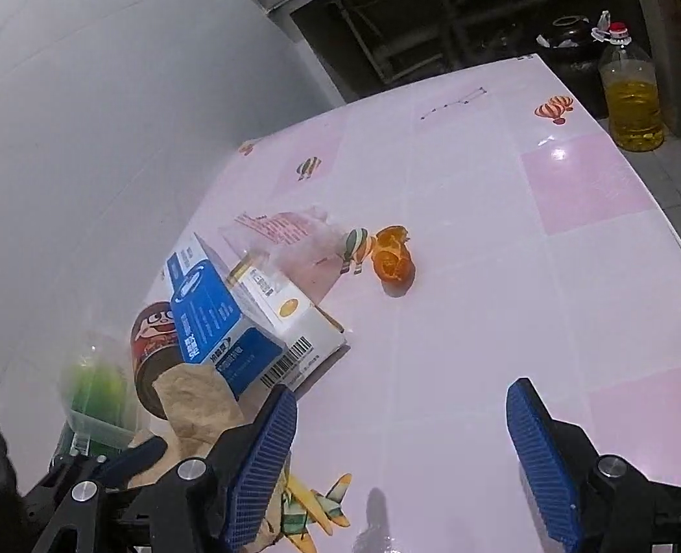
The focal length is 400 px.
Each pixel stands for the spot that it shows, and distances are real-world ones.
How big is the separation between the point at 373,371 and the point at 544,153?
0.20 metres

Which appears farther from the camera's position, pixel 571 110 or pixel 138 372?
pixel 571 110

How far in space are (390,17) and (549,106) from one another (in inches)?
53.49

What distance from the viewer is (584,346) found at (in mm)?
155

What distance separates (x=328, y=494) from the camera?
0.18 meters

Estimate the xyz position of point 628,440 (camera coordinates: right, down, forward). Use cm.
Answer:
(11.1, 6.4, 11.6)

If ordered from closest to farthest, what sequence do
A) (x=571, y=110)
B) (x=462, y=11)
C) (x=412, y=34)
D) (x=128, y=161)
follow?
(x=571, y=110)
(x=128, y=161)
(x=462, y=11)
(x=412, y=34)

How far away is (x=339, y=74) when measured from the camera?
1.25 metres

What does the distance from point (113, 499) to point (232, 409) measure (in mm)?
124

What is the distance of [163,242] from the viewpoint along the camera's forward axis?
0.62m

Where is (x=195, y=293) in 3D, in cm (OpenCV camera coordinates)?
(-10.0, 1.1, 26.2)

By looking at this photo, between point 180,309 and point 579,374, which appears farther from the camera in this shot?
point 180,309

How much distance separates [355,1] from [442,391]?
62.97 inches

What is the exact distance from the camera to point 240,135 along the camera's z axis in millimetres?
848

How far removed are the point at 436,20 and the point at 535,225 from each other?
55.92 inches

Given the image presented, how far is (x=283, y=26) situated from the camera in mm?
1072

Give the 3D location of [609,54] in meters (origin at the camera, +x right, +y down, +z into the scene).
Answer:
(0.646, -0.575, 0.717)

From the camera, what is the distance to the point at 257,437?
0.288ft

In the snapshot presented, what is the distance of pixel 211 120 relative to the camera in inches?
30.38

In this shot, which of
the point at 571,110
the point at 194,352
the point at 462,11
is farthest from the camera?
the point at 462,11

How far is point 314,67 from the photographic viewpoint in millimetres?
1161

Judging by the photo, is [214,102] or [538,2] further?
[538,2]

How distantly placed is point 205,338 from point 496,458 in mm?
159
